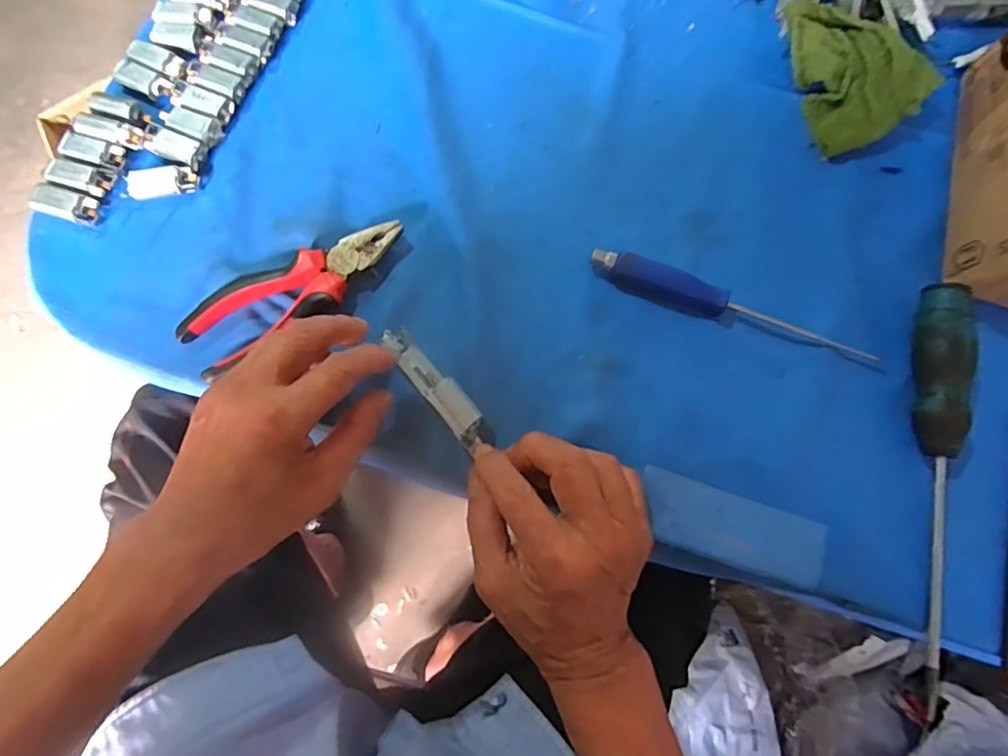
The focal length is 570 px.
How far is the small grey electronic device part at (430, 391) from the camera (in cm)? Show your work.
Edges: (388, 330), (484, 445)
True size across the view ≈ 9.4 cm
Apparent size = √((484 − 388)² + (445 − 330)²) = 150 px
Distance from the camera = focal length × true size ÷ apparent size = 570 × 9.4 ÷ 150 = 35.7 cm
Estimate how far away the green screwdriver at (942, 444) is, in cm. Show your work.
Edges: (931, 286), (931, 728)
True size across the view ≈ 26.0 cm
Apparent size = 728 − 286 = 442 px
Distance from the camera = focal length × true size ÷ apparent size = 570 × 26.0 ÷ 442 = 33.5 cm
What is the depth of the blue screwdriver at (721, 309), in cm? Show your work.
Edges: (590, 258), (880, 365)
True size across the view ≈ 20.2 cm
Apparent size = √((880 − 590)² + (365 − 258)²) = 309 px
Distance from the camera = focal length × true size ÷ apparent size = 570 × 20.2 ÷ 309 = 37.3 cm
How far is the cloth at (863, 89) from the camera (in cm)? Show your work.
Edges: (828, 4), (828, 160)
True size across the view ≈ 11.5 cm
Apparent size = 160 − 4 = 156 px
Distance from the camera = focal length × true size ÷ apparent size = 570 × 11.5 ÷ 156 = 42.0 cm
